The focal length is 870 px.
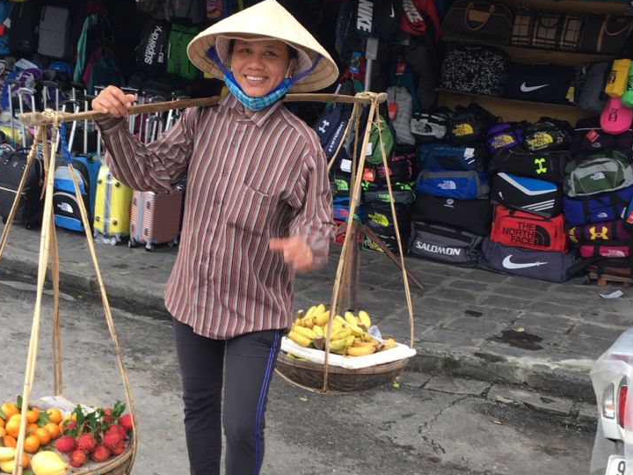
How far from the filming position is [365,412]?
455 cm

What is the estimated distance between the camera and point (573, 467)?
4.11 meters

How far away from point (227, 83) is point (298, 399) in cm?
222

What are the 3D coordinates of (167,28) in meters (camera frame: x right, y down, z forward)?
(-1.46, -2.03, 8.66)

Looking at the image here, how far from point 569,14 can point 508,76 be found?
27.1 inches

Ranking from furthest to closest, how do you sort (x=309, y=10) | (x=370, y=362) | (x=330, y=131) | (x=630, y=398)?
(x=309, y=10) → (x=330, y=131) → (x=370, y=362) → (x=630, y=398)

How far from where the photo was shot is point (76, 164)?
7.53m

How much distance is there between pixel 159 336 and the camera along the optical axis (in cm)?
556

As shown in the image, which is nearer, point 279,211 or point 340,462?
point 279,211

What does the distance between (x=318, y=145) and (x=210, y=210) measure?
416mm

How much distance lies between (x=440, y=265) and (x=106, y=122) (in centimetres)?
514

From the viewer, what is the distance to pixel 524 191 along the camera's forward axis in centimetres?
723

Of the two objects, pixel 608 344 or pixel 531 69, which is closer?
pixel 608 344

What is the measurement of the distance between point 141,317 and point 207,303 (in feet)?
10.5

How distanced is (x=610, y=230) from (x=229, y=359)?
487cm

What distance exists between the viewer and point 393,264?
734cm

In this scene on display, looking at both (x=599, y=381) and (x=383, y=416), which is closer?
(x=599, y=381)

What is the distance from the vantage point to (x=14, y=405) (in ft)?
10.1

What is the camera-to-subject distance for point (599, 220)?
23.1ft

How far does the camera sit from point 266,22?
9.15 feet

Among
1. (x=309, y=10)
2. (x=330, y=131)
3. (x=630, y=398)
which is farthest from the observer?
(x=309, y=10)

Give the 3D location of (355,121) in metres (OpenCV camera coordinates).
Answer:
(0.17, -0.50, 3.83)

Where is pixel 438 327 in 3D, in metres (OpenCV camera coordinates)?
(0.81, 0.60, 5.77)
